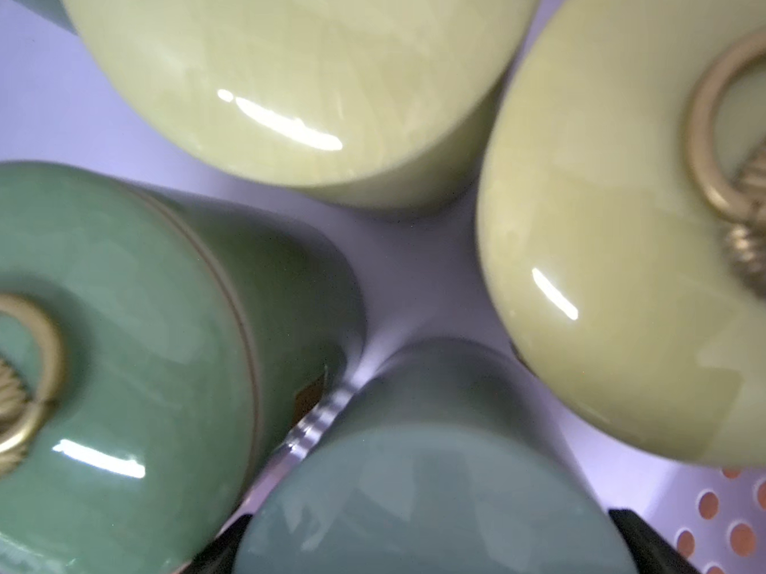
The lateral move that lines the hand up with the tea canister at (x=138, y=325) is 5.2 cm to the left.
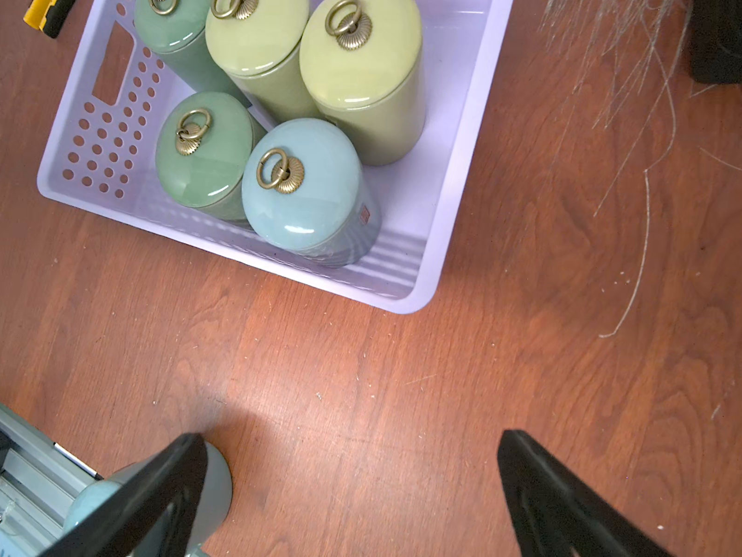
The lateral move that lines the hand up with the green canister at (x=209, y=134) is 9.9 cm to the left.
